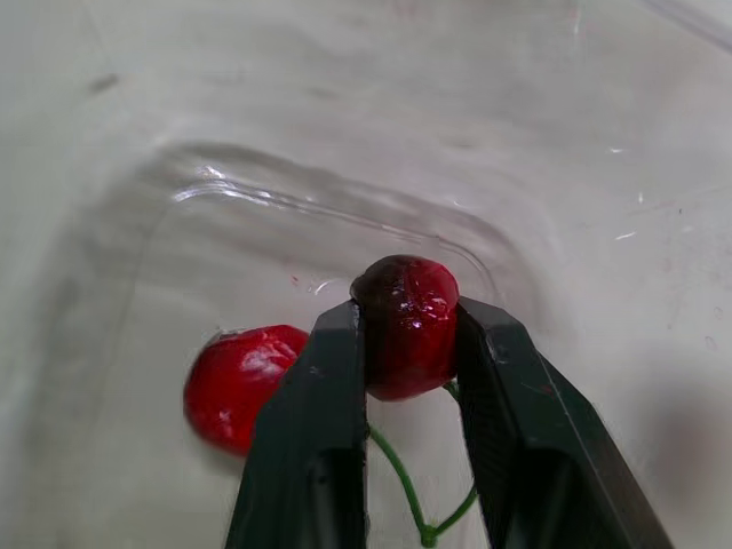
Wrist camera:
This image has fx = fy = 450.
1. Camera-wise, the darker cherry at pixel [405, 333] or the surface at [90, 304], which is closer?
the darker cherry at pixel [405, 333]
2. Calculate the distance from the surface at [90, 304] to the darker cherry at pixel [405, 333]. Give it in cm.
about 7.7 cm
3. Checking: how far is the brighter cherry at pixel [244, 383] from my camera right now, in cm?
about 10.5 cm
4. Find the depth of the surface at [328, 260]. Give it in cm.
about 12.6 cm
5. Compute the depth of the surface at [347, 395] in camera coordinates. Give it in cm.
about 6.5 cm
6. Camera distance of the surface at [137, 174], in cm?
about 11.3 cm
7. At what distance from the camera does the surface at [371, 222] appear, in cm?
about 13.0 cm
